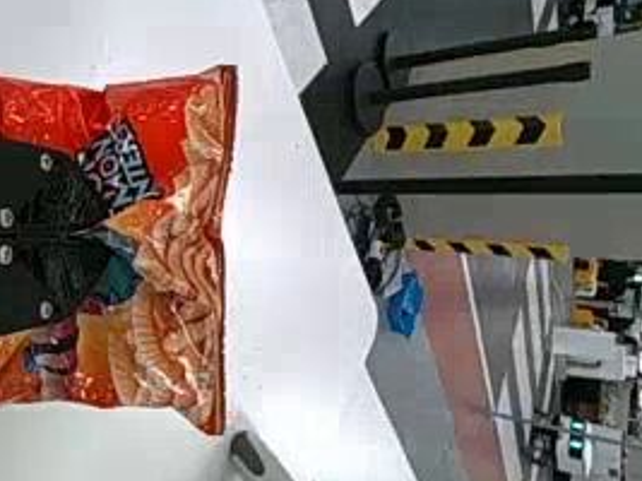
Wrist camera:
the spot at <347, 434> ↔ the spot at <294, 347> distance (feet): 1.0
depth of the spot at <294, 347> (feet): 1.8
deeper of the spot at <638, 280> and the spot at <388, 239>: spot at <638, 280>
